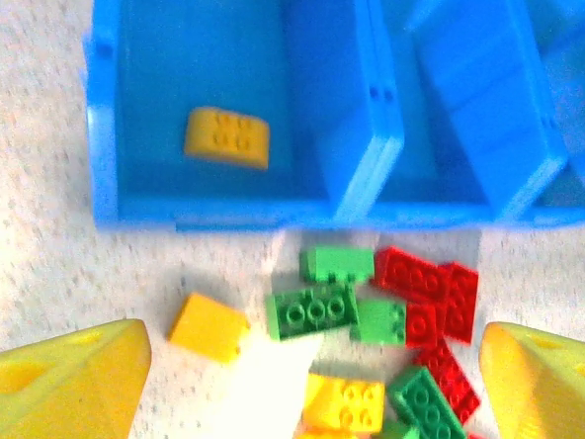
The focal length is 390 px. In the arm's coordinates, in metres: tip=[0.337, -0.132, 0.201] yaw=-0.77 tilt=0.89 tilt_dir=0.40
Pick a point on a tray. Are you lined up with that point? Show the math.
Tray: pixel (239, 210)
Where the gripper would land if lowered straight down: (201, 333)
Gap right in the picture ≈ 0.012 m
Gap up in the picture ≈ 0.071 m
Picture right, in the arm's axes = (cos(yaw), sin(yaw)) = (cos(-0.77), sin(-0.77)) = (0.718, -0.696)
Picture up, in the arm's axes = (-sin(yaw), cos(yaw)) = (0.696, 0.718)
Move = gap right · picture right + gap up · picture up = 0.012 · (0.718, -0.696) + 0.071 · (0.696, 0.718) = (0.058, 0.043) m
New position = tip + move = (0.337, -0.132) + (0.058, 0.043) = (0.395, -0.089) m
Distance to move = √(0.058² + 0.043²) = 0.072 m
Lined up (within 0.02 m)? 0.072 ≥ 0.02, so no
